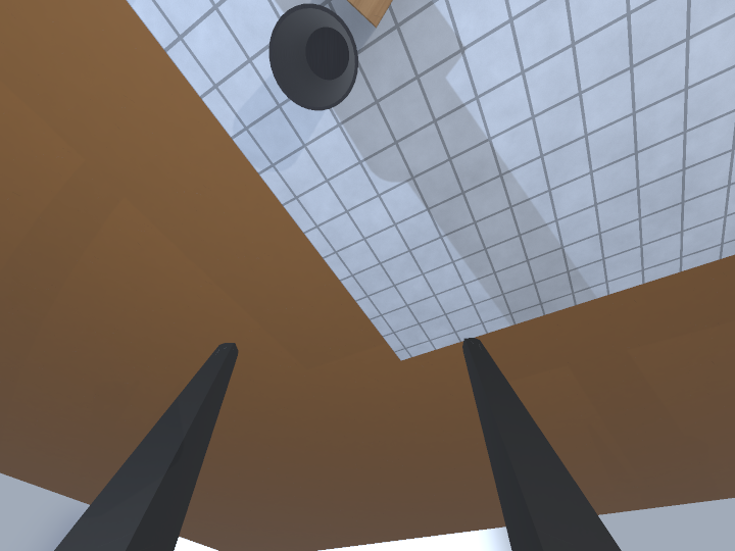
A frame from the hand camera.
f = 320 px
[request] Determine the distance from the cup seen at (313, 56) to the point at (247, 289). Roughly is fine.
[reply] Straight-line distance, the cup seen at (313, 56) to the point at (247, 289): 1.32 m.
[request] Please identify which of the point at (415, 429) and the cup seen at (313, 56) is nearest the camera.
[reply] Between the point at (415, 429) and the cup seen at (313, 56), the one more in the foreground is the cup seen at (313, 56).
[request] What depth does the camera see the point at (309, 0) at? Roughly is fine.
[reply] From the lens, the point at (309, 0) is about 0.34 m away.
